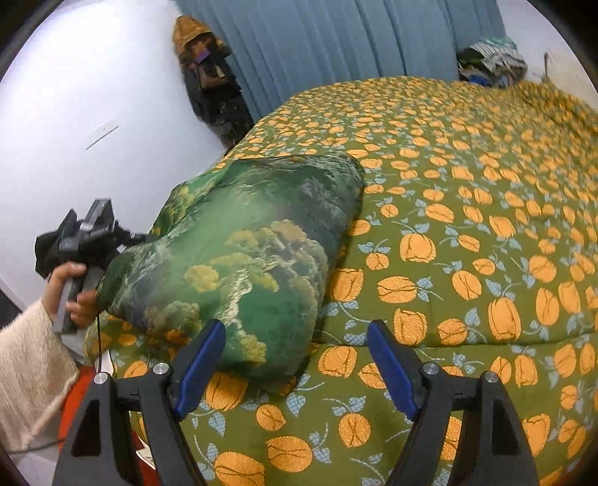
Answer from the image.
Of the pair the point at column 266, row 67 and the bedspread at pixel column 467, row 232, the one farther out is the point at column 266, row 67.
From the viewpoint of this photo, the point at column 216, row 121 is 193.9cm away.
Out of the point at column 200, row 148 and the point at column 424, row 283, closest to the camera is the point at column 424, row 283.
The estimated depth of the point at column 484, row 221 from the camera is 23.3cm.
The distance between the lens and the point at column 336, row 110 is 67.0cm.
